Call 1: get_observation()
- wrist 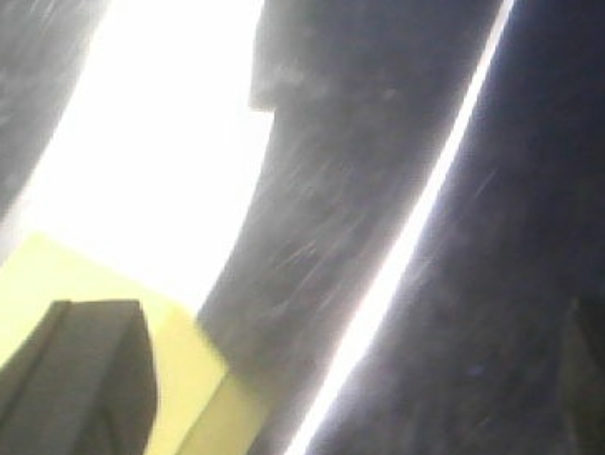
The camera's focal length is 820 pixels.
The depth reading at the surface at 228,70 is 373mm.
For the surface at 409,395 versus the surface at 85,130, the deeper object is the surface at 85,130.
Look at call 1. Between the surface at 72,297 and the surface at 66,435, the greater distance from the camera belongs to the surface at 72,297.
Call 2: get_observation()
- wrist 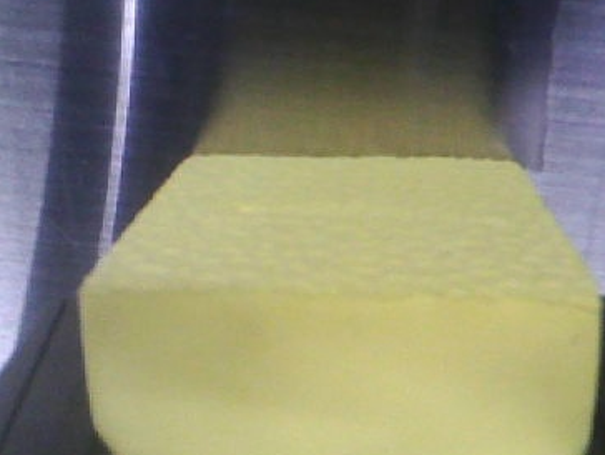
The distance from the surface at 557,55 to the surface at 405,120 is 29mm.
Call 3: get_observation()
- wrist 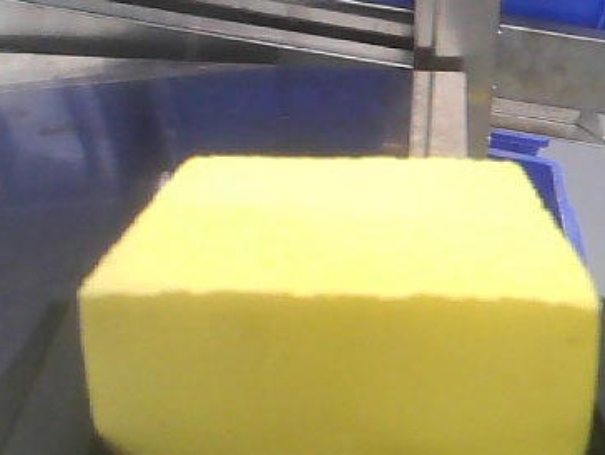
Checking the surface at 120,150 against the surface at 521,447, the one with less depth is the surface at 521,447.
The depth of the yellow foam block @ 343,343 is 81mm.
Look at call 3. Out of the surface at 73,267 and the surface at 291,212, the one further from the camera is the surface at 73,267.
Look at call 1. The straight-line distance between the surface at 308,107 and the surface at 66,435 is 279mm.
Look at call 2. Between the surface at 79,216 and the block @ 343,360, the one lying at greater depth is the surface at 79,216.
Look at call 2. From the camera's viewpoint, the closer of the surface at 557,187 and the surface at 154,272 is the surface at 154,272.
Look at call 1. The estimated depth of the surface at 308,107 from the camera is 353mm.
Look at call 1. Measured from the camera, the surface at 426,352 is 285mm away.
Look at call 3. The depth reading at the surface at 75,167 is 514mm.
